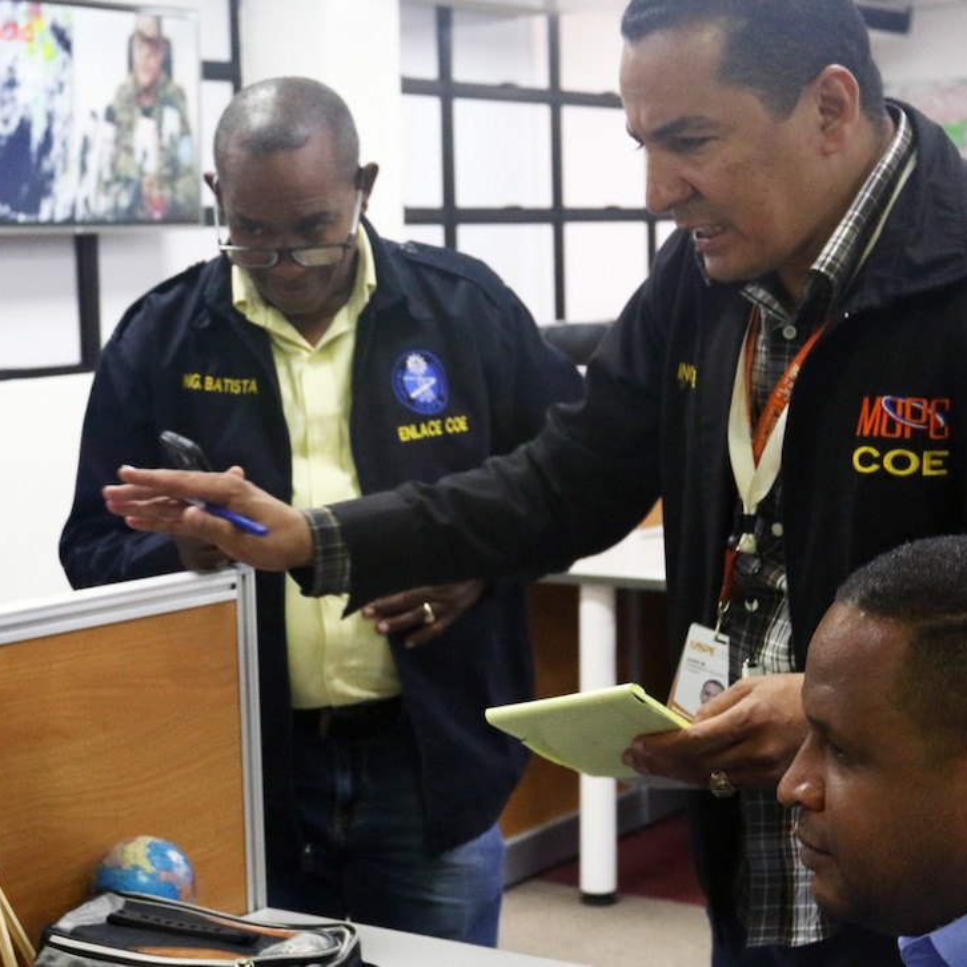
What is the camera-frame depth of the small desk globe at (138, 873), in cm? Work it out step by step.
Edge pixels: (95, 870), (195, 882)
True size across the line of sight ≈ 10.4 cm
Size in the image = √((195 − 95)² + (882 − 870)²) = 101 px
Focal length ≈ 1750 px
Depth = focal length × true size / size in the image = 1750 × 10.4 / 101 = 180.2 cm
